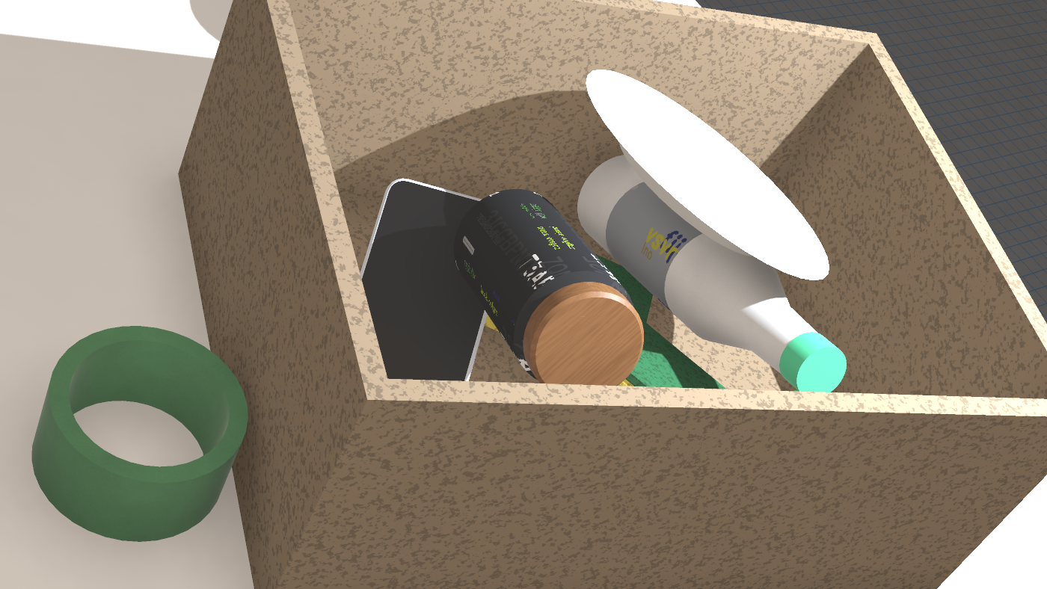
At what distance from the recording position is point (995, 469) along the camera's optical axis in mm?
867

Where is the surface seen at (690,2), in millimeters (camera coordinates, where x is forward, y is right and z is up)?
(1314, 131, 230)

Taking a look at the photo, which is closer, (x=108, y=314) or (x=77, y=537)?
(x=77, y=537)

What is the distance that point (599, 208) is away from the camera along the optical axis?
101.2cm

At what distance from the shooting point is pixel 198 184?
93.1cm

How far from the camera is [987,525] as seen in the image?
36.01 inches

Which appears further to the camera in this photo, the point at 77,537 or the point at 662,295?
the point at 662,295

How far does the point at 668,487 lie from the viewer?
0.794m

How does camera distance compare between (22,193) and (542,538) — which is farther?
(22,193)

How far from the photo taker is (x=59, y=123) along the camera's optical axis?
96.5 centimetres

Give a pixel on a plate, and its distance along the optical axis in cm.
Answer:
[705,176], 95.8 cm

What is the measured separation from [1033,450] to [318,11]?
17.30 inches

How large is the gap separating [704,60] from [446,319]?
23.9cm

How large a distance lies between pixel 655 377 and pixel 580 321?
0.140 m

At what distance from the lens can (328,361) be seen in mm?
723

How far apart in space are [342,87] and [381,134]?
0.046 m

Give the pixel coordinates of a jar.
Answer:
(547, 291)

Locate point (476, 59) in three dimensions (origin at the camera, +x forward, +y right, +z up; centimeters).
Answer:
(95.0, -2.7, 13.4)

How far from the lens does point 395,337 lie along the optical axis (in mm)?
888
